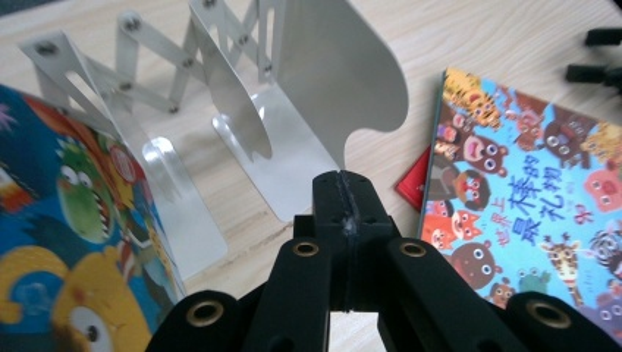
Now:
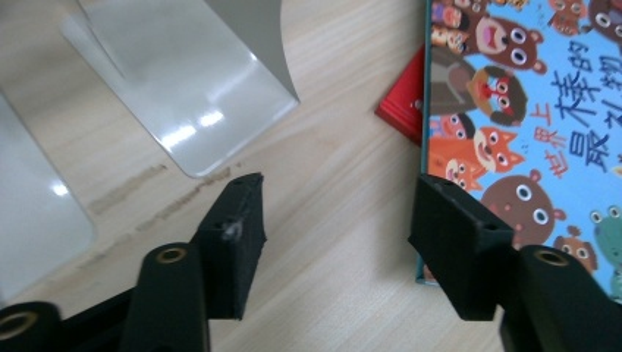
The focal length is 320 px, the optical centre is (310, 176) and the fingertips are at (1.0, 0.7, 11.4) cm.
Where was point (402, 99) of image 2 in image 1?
[412, 182]
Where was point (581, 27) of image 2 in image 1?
[536, 145]
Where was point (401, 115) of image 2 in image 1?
[410, 193]
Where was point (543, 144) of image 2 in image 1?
[496, 224]
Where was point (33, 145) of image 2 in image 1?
[196, 194]
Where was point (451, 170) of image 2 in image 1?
[435, 236]
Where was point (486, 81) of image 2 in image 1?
[465, 180]
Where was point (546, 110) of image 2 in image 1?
[502, 202]
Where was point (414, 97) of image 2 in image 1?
[419, 183]
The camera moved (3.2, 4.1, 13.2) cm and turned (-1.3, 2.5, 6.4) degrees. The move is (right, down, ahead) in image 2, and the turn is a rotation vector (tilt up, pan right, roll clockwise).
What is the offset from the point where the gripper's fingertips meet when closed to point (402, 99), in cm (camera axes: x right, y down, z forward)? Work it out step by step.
Match in image 1: (412, 182)
Lens distortion: small
With the camera's turn undone = (412, 182) rotated by (1.3, -2.5, -6.4) degrees = (396, 164)
Disparity in y = 164 − 99 = 65 px
Pixels from centre = 164 − 176 = -12 px
Depth = (focal length × move down − pixels from centre × move ahead) / disparity = (320 × 4.1 − (-12) × 13.2) / 65 = (1312 − (-158.4)) / 65 = 1470.4 / 65 = 22.6 cm
Right of the camera = (x − centre x) × depth / focal length = (402 − 310) × 22.6 / 320 = 6.5 cm
Down from the camera = (y − centre y) × depth / focal length = (99 − 176) × 22.6 / 320 = -5.4 cm
Offset = (right, down, depth) − fingertips = (6.5, -5.4, 22.6) − (1.0, 0.7, 11.4) = (5.5, -6.1, 11.2) cm
Would closing now pinch that exact spot? no
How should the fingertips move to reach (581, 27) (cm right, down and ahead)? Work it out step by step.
Match in image 1: (536, 145)
Lens distortion: small
With the camera's turn undone = (536, 145) rotated by (1.3, -2.5, -6.4) degrees = (511, 115)
Disparity in y = 115 − 27 = 88 px
Pixels from centre = 115 − 176 = -61 px
Depth = (focal length × move down − pixels from centre × move ahead) / disparity = (320 × 4.1 − (-61) × 13.2) / 88 = (1312 − (-805.2)) / 88 = 2117.2 / 88 = 24.1 cm
Right of the camera ≈ 20.6 cm
Down from the camera ≈ -11.4 cm
Offset = (right, down, depth) − fingertips = (20.6, -11.4, 24.1) − (1.0, 0.7, 11.4) = (19.6, -12.1, 12.7) cm
Would closing now pinch that exact spot? no
